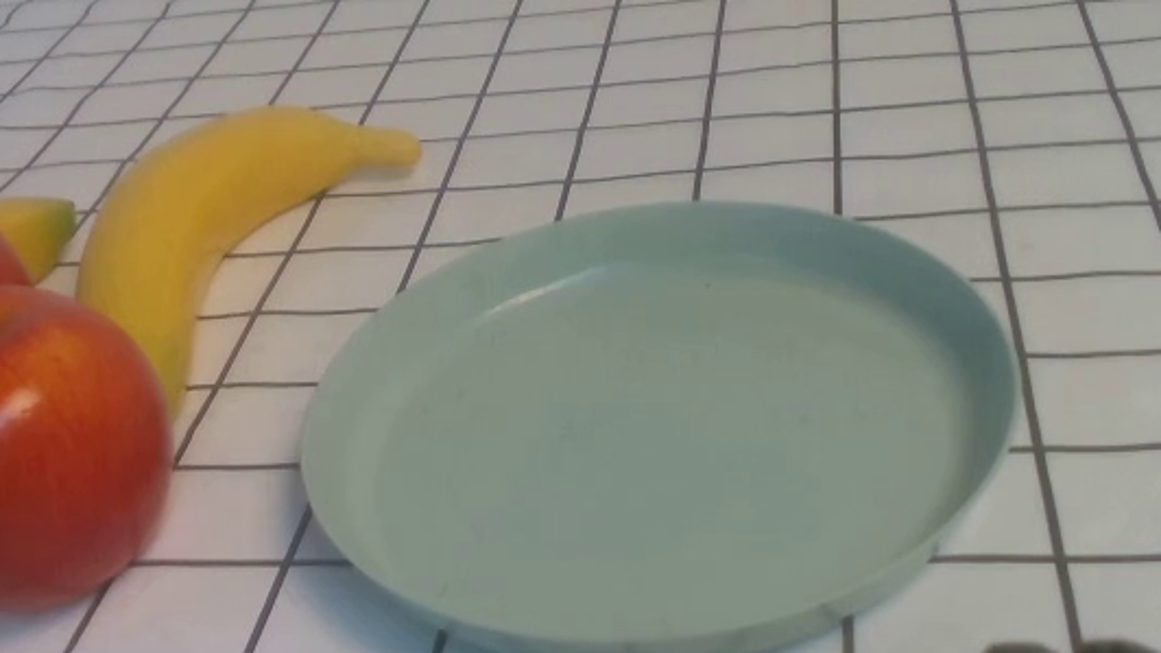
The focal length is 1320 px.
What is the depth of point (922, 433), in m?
0.352
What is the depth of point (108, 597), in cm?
35.1
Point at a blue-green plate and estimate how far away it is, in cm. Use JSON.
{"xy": [662, 416], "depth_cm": 37.4}
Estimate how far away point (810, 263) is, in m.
0.412
